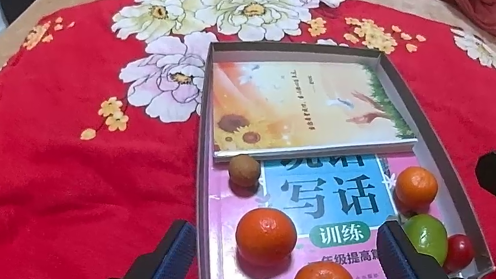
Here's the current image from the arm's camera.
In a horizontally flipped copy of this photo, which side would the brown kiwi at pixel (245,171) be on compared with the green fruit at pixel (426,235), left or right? Right.
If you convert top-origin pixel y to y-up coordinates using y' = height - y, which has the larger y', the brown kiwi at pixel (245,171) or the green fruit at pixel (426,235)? The brown kiwi.
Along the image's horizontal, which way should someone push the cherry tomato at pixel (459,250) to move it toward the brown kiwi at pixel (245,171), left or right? Left.
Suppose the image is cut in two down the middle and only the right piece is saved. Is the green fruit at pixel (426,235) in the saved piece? Yes.
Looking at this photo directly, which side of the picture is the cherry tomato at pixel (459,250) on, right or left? Right.
